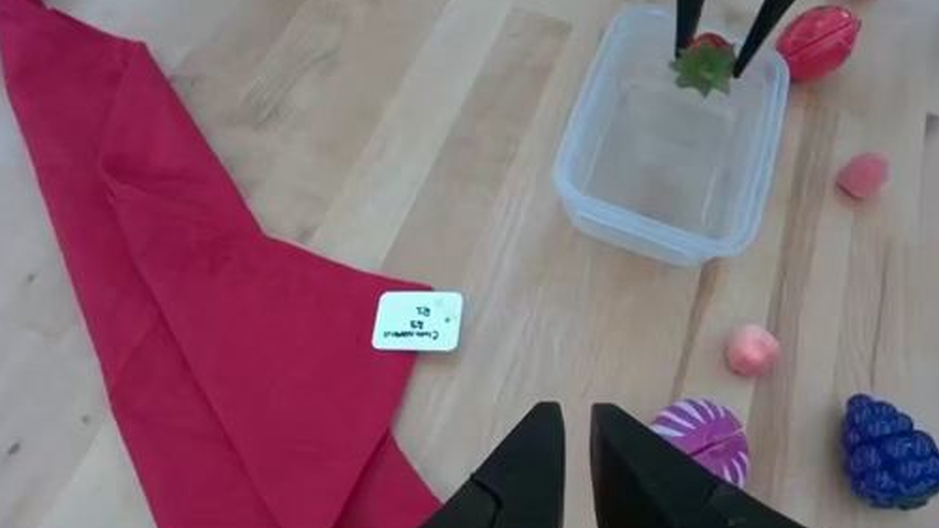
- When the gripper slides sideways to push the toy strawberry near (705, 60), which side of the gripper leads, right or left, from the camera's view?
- right
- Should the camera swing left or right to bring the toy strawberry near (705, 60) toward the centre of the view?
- right
